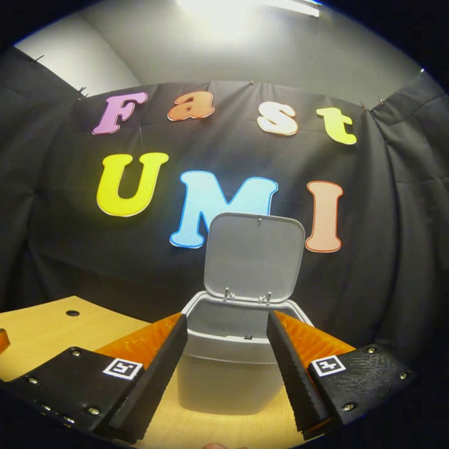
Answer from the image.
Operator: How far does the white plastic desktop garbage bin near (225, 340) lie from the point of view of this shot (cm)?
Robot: 20.1 centimeters
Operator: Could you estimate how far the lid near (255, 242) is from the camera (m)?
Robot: 0.375 meters
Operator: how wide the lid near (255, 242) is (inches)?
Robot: 7.5 inches
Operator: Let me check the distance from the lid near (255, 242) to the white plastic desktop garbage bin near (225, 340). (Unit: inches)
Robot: 8.6 inches
